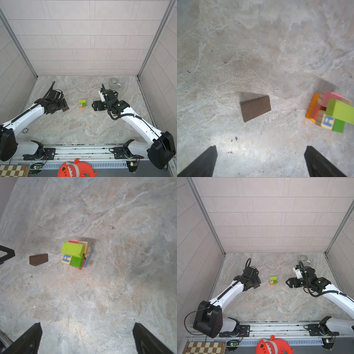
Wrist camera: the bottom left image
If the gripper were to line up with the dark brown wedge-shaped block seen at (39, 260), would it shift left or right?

left

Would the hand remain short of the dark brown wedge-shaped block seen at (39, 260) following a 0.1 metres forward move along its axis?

yes

